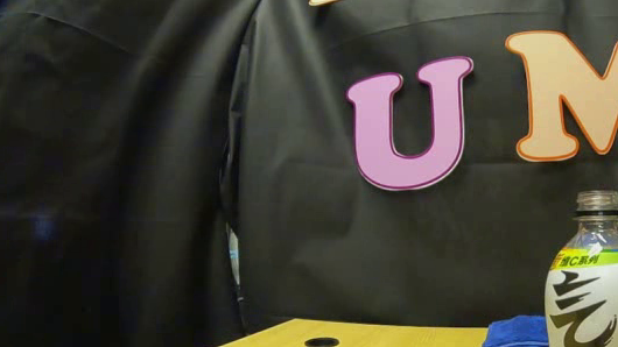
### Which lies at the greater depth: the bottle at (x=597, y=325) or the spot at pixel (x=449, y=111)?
The spot at pixel (x=449, y=111)

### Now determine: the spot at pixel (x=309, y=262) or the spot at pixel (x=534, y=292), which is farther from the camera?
The spot at pixel (x=309, y=262)

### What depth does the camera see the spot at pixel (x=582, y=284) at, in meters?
Roughly 0.139 m

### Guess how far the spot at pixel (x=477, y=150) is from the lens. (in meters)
Roughly 0.725 m

